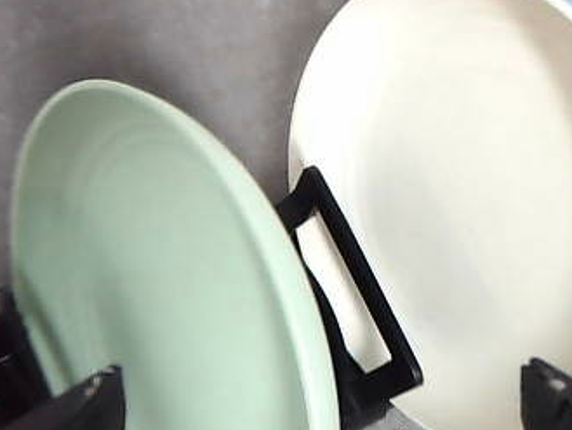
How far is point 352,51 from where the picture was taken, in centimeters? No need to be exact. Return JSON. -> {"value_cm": 35}
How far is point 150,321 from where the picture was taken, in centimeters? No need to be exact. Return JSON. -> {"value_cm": 32}
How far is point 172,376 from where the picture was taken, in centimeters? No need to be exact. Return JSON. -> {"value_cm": 32}
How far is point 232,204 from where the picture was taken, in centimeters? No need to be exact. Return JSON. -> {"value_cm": 25}
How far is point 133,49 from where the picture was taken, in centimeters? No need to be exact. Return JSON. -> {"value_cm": 45}
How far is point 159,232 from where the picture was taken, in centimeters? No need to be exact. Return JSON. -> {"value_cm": 30}
